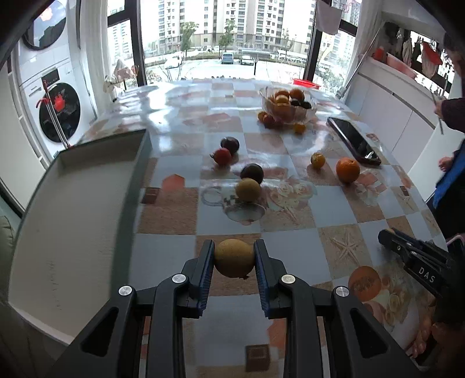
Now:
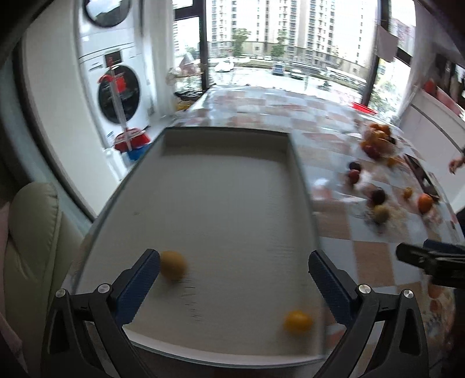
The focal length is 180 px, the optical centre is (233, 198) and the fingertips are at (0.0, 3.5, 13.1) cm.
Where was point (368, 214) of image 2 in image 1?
[234, 199]
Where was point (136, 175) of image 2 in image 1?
[36, 201]
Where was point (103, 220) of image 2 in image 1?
[16, 243]
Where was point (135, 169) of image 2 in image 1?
[34, 196]
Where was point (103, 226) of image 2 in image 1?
[16, 248]
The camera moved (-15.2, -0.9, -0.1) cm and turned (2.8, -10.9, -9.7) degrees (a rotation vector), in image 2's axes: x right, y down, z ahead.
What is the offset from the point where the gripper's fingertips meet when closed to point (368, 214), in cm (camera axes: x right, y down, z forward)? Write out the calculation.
In image 1: (234, 199)
Lens distortion: too large to triangulate
Estimated depth ≈ 20.1 cm
Right of the camera ≈ 19.1 cm
Down from the camera ≈ 2.2 cm
From the fingertips = (right, down, depth) − fingertips = (19.1, 2.2, 20.1) − (0.0, 3.5, 13.1) = (19.1, -1.3, 7.0) cm
Between the fingers? no
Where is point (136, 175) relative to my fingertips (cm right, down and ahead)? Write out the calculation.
In image 1: (36, 201)
Lens distortion: too large to triangulate
Estimated depth ≈ 21.4 cm
Right of the camera ≈ -13.1 cm
Down from the camera ≈ -3.1 cm
From the fingertips = (right, down, depth) − fingertips = (-13.1, -3.1, 21.4) − (0.0, 3.5, 13.1) = (-13.1, -6.6, 8.3) cm
Between the fingers? no
